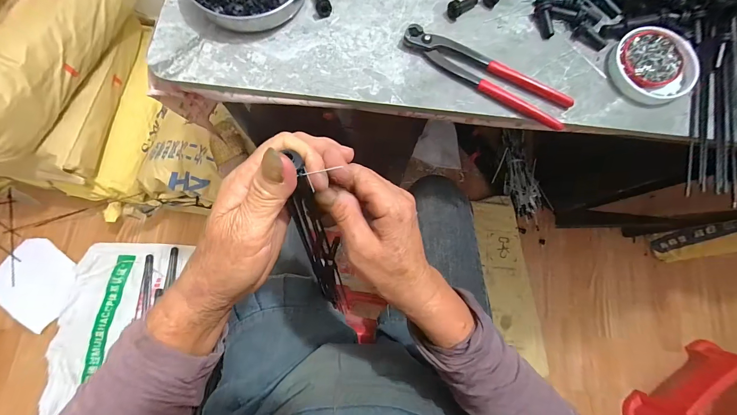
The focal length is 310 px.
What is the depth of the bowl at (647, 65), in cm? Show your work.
Opposite edges: (605, 65), (699, 65)
Real span across the view ≈ 10.9 cm
Apparent span = 699 - 605 = 94 px
Distance from the camera = focal length * real span / apparent span = 310 * 10.9 / 94 = 35.9 cm
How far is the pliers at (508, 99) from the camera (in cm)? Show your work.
Opposite edges: (406, 27), (568, 107)
Real span across the view ≈ 20.0 cm
Apparent span = sqrt((568 - 406)^2 + (107 - 27)^2) = 181 px
Distance from the camera = focal length * real span / apparent span = 310 * 20.0 / 181 = 34.3 cm
